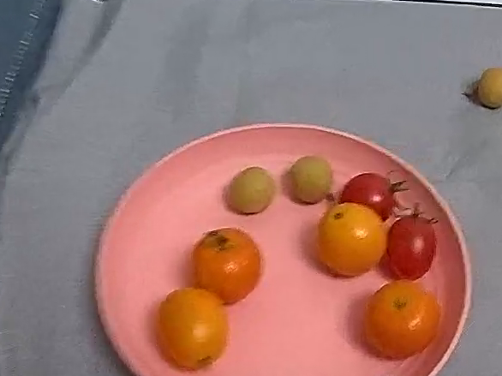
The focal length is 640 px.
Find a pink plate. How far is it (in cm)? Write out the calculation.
Location: (296, 369)
Edges: (96, 281), (469, 281)
Span in the image = 469 - 96 = 373 px
Real span ≈ 19.8 cm
Distance = focal length · real span / span in the image = 640 · 19.8 / 373 = 34.0 cm
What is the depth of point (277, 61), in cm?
46.2
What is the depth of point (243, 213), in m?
0.373
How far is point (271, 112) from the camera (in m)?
0.431
